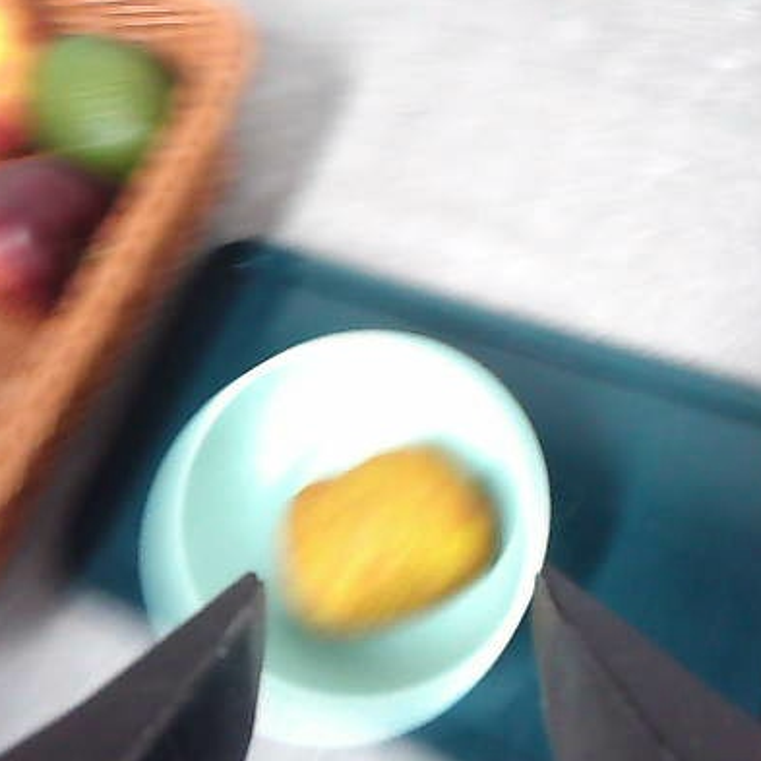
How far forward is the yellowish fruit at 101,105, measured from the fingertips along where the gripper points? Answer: 24.6cm forward.
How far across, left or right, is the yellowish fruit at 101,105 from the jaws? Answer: 11.2cm to the left or so.
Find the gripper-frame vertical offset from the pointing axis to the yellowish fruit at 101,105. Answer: Move 5.3cm up.
